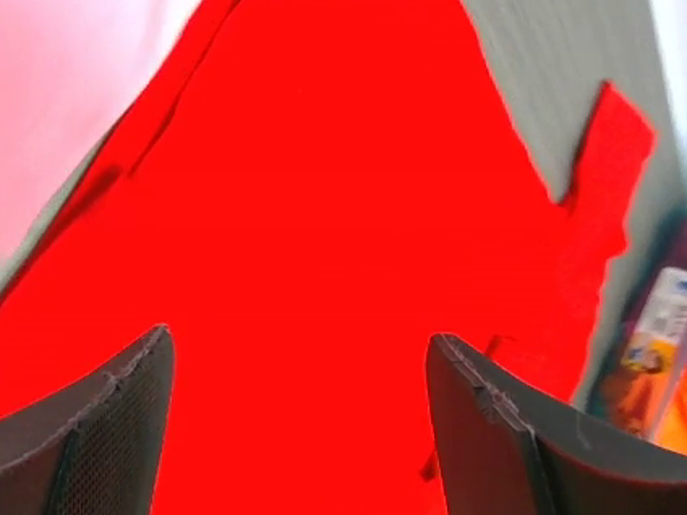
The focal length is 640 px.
Question: Robot, how far are your fingertips from the red cloth at 323,198 in mm? Reply in plain English.
Answer: The red cloth at 323,198 sits 208 mm from the gripper's fingertips.

